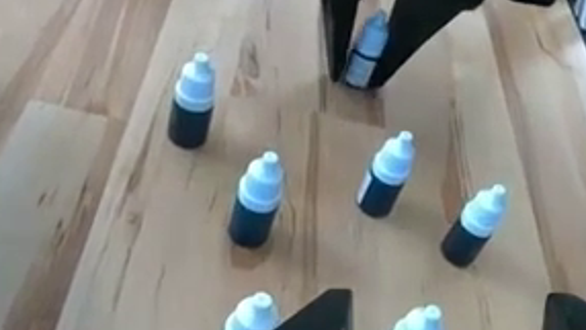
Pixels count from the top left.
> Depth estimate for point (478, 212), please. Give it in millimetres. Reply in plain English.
The estimated depth of point (478, 212) from the camera is 306 millimetres.
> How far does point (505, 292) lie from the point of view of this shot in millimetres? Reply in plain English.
From where the picture was taken, point (505, 292) is about 325 millimetres away.
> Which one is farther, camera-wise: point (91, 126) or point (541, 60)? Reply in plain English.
As for point (91, 126) and point (541, 60), the farther away is point (541, 60).
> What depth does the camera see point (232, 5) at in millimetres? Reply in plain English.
Seen from the camera, point (232, 5) lies at a depth of 441 millimetres.
